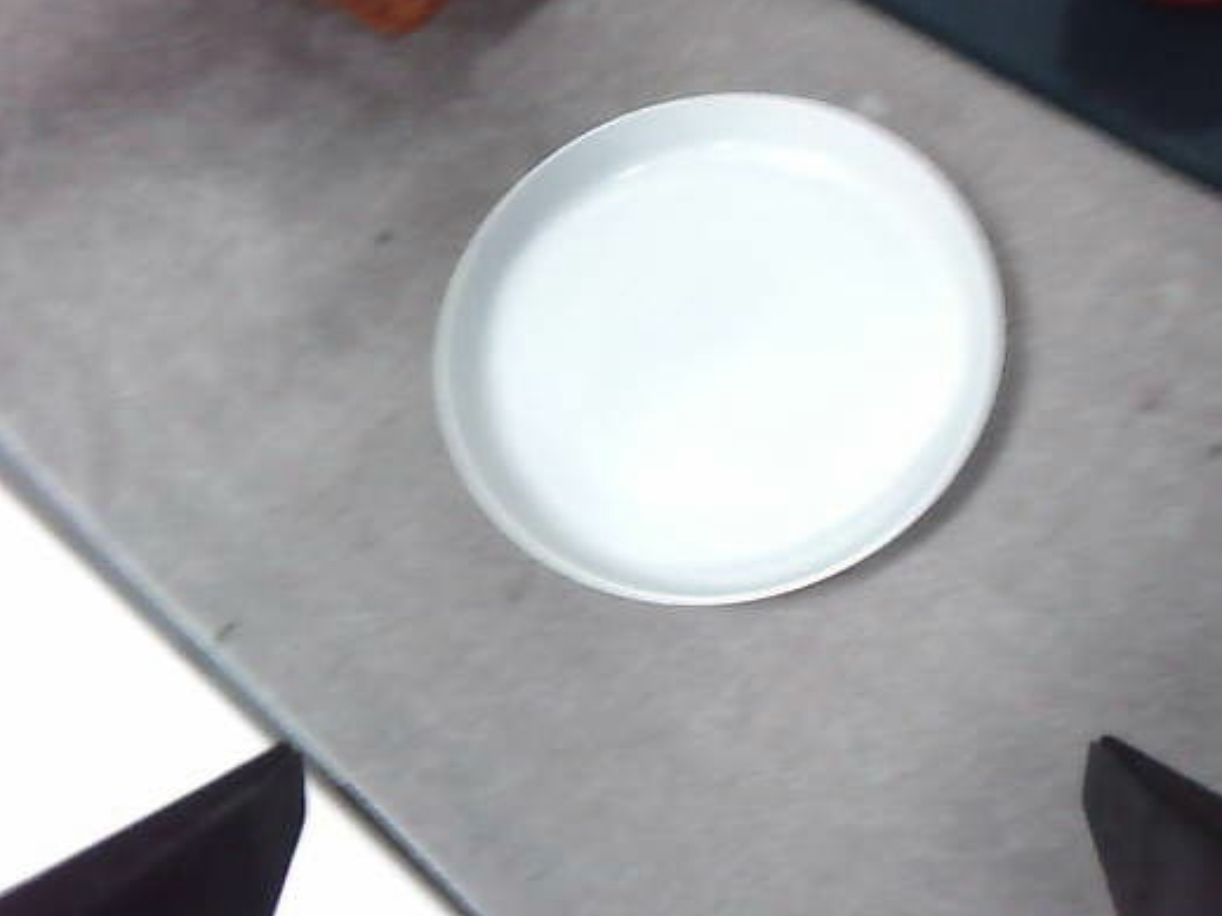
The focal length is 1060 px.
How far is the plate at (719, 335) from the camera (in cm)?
35.1
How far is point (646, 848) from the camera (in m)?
0.320
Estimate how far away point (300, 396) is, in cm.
39.0
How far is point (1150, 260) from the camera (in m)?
0.349
